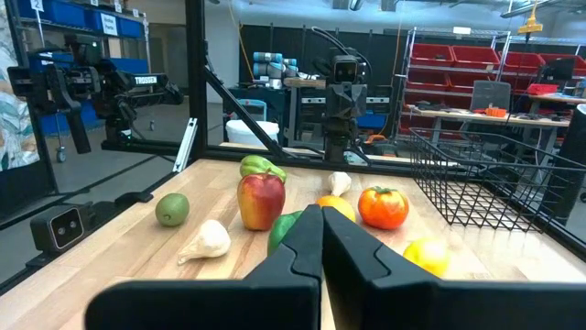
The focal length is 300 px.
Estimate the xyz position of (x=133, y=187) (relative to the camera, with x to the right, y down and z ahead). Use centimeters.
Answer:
(-150.3, 19.4, 274.2)

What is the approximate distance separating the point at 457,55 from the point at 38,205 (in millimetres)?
4709

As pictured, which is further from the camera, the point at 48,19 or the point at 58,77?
the point at 48,19

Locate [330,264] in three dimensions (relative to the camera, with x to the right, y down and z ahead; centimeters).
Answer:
(1.0, 2.8, 8.6)

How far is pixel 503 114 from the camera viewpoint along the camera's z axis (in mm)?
2924

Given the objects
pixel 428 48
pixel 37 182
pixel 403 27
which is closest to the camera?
pixel 37 182

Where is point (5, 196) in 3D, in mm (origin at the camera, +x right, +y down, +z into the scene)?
(-1987, 207, 2022)

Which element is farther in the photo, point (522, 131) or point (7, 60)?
point (522, 131)

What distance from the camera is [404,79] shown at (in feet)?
12.880

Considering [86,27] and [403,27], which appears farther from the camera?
[403,27]

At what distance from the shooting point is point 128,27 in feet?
12.954

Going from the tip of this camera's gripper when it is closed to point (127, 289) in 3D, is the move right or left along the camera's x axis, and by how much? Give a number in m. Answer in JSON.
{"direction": "left", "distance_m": 0.030}

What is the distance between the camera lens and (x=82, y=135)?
2.150 feet

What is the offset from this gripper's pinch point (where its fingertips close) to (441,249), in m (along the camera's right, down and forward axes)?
(0.173, 0.085, 0.259)

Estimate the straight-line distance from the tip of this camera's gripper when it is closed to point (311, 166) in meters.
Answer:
0.662

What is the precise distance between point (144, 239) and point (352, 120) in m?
0.510

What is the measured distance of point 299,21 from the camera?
15.605 ft

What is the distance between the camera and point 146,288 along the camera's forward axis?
34 millimetres

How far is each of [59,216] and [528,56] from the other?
4885 mm

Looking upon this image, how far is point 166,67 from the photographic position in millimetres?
4590

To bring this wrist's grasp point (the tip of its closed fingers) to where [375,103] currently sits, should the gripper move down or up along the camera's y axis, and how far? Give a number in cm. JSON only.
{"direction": "up", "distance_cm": 14.8}

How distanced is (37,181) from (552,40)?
228.14 inches

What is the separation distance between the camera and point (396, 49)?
433.2 cm

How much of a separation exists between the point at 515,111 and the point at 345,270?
444.4cm

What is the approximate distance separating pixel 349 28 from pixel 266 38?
131.1 centimetres

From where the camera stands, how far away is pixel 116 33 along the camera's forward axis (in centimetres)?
374.8

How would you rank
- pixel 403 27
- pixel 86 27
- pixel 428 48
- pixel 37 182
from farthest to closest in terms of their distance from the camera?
pixel 403 27 > pixel 428 48 > pixel 86 27 > pixel 37 182
